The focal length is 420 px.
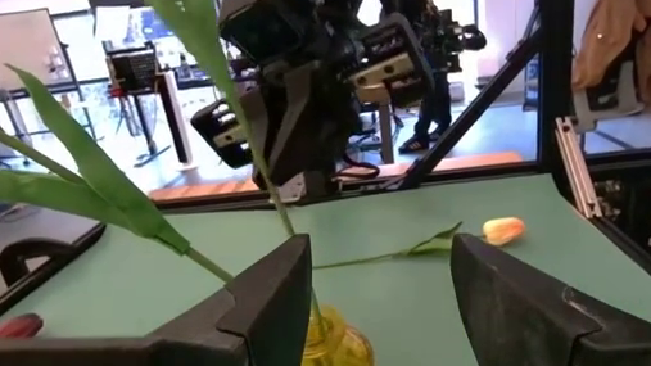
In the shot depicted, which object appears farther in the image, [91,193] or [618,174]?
[618,174]

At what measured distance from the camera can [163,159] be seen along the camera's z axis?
4.058 metres

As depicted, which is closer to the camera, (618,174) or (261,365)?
(261,365)

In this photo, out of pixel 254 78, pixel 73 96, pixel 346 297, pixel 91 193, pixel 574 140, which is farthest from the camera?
pixel 73 96

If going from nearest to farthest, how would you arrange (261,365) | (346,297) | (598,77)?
(261,365), (346,297), (598,77)

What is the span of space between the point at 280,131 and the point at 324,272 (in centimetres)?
28.7

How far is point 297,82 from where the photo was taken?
252mm

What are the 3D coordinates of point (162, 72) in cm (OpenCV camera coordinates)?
(-140.3, -95.3, 363.9)

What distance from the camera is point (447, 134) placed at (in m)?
0.630

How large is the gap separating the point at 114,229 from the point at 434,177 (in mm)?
540

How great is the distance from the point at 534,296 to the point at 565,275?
1.363ft

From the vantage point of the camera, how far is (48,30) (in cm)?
360.2

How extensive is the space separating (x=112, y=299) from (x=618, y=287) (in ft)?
1.811

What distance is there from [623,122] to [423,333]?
8.673 feet

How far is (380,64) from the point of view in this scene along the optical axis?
0.253 metres

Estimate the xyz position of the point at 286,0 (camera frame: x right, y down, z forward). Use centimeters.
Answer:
(-2.3, -11.0, 25.1)

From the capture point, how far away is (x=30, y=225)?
306.2cm

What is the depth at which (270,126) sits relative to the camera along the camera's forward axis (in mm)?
261

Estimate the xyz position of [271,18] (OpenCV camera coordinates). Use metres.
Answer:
(-0.032, -0.099, 0.252)

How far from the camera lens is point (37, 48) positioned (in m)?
3.604

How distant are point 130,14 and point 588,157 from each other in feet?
13.283

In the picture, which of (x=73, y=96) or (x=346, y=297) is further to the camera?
(x=73, y=96)

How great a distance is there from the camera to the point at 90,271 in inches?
22.80
